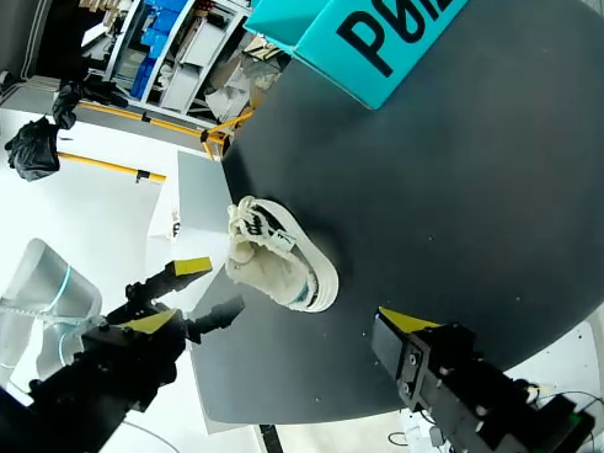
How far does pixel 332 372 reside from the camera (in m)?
0.314

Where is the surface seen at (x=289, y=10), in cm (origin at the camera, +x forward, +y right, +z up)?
(38.4, -1.4, 43.0)

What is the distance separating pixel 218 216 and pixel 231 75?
1.952 meters

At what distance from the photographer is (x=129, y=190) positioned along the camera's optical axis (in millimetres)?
1583

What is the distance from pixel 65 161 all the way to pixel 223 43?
5.206 feet

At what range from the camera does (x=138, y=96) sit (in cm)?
181.9

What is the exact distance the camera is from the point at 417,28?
0.235 meters

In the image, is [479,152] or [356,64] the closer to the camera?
[479,152]

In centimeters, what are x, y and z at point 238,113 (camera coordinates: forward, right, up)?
(234.7, -62.0, 111.9)

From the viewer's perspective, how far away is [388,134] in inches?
12.23

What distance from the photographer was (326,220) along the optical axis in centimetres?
37.4

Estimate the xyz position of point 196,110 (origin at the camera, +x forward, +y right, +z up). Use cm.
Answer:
(228.8, -105.6, 118.7)

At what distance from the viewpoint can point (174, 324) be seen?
0.095m

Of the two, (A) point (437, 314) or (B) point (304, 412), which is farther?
(B) point (304, 412)

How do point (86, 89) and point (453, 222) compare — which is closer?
point (453, 222)

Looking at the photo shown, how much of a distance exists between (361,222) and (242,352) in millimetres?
362

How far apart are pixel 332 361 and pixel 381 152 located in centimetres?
28.5

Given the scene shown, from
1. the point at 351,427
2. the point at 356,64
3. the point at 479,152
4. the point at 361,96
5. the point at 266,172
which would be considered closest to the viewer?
the point at 479,152

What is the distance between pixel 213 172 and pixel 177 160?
0.341ft

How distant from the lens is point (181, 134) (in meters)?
2.057

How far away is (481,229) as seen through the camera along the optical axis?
212mm

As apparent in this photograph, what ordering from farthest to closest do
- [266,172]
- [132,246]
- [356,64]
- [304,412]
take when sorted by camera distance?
[132,246] > [266,172] > [304,412] > [356,64]

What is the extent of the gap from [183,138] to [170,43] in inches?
35.26
